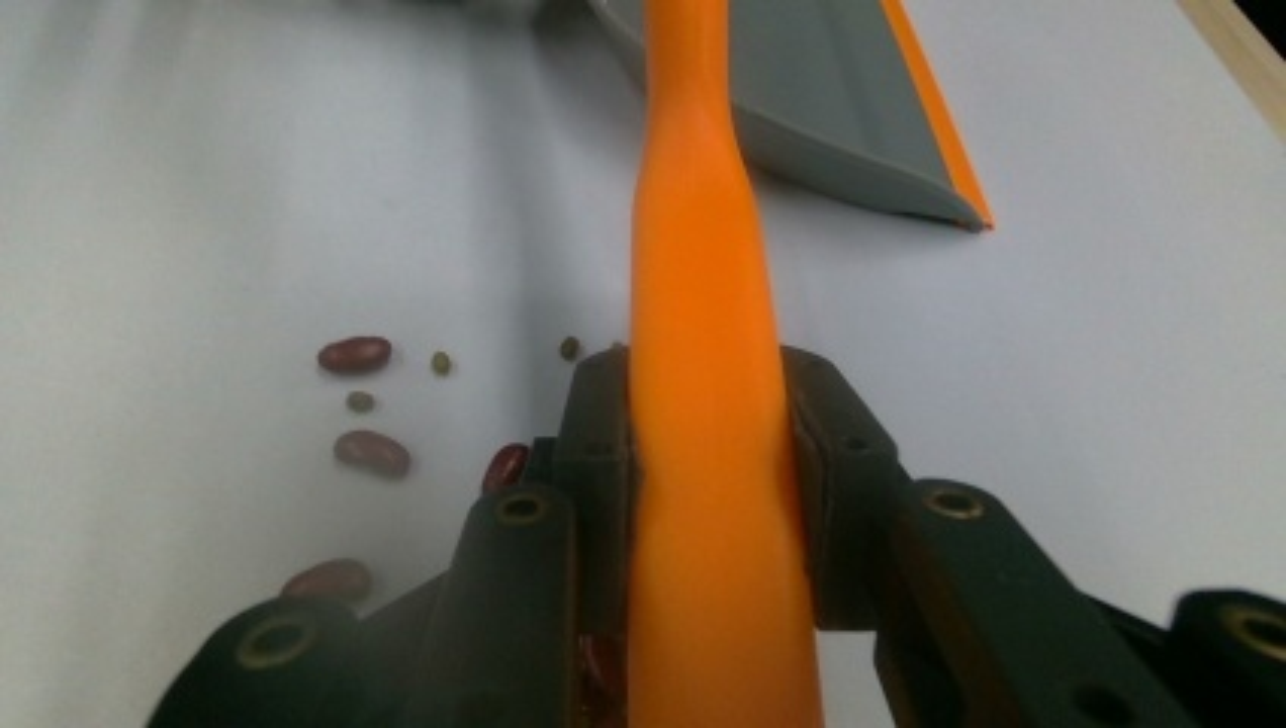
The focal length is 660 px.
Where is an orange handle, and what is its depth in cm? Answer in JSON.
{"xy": [708, 456], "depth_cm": 8.1}
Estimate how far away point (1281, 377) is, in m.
0.21
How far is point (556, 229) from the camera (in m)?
0.19
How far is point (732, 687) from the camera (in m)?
0.07
